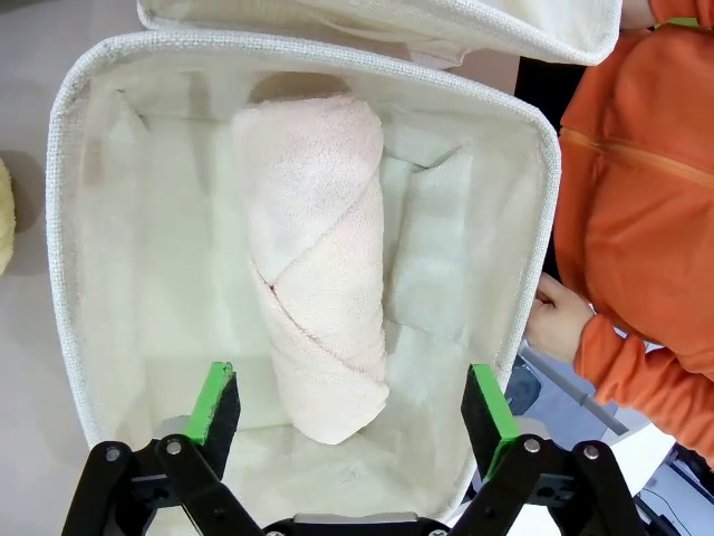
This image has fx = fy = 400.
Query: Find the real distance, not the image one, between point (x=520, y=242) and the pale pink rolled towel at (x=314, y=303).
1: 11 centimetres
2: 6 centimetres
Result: 1
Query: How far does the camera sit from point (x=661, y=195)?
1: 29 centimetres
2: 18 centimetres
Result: 1
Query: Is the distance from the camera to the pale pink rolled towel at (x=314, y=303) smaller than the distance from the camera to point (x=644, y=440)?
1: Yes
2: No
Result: 1
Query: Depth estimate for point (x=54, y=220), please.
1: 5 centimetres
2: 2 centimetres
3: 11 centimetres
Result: 3
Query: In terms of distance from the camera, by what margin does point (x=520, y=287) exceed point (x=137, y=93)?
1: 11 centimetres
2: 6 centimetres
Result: 2
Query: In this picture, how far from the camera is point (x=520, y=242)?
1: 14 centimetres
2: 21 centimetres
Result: 2
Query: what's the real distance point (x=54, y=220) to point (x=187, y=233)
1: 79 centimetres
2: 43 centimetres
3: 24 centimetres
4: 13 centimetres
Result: 4
